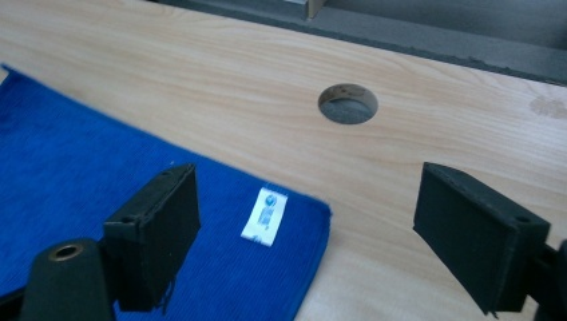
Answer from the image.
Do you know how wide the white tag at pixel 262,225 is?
0.8 in.
